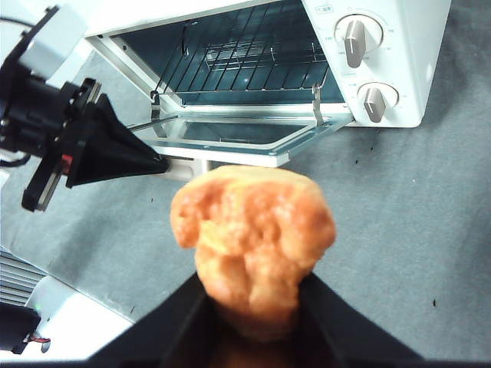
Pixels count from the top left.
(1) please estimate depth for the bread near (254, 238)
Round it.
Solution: 3 in
